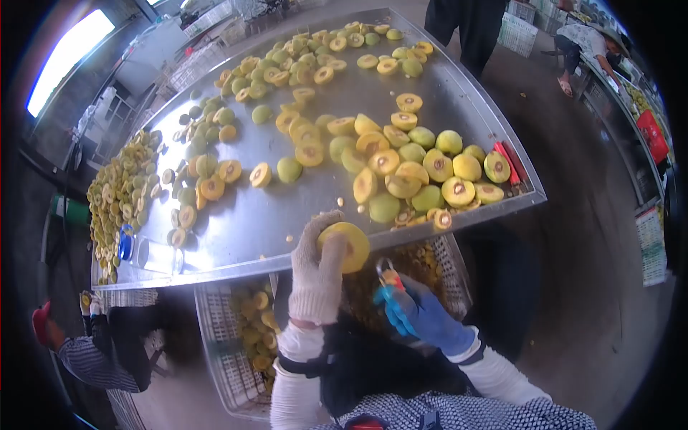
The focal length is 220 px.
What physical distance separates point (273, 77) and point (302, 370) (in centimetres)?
82.1

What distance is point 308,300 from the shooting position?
10.75 inches

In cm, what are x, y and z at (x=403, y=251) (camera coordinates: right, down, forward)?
(18.2, 9.8, 68.7)

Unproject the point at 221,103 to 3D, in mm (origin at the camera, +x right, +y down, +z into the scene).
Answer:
(-507, -475, 696)

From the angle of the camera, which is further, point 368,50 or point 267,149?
point 368,50

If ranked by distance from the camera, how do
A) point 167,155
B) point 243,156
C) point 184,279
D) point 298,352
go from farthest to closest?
point 167,155 → point 243,156 → point 184,279 → point 298,352

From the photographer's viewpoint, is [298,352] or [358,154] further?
[358,154]

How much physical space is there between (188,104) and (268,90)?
2.131 ft

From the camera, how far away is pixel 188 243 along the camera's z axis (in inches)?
20.51

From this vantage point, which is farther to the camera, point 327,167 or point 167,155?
point 167,155

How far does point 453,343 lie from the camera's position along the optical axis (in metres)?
0.256

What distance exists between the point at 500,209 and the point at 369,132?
0.294 metres

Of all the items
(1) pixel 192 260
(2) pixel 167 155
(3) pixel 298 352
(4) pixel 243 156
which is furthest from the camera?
(2) pixel 167 155

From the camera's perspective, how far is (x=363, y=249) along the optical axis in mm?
297

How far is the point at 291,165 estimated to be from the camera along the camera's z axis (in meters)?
0.473

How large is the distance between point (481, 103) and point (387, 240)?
1.411ft

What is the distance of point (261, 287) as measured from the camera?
2.524ft

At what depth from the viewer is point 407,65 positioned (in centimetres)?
50.2

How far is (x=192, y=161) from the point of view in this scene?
1.783 feet

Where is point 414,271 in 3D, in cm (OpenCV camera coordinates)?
(21.6, 16.1, 66.3)

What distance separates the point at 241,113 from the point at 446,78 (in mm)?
688

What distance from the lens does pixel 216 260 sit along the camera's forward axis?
1.565ft

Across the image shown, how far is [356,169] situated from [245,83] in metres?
0.650
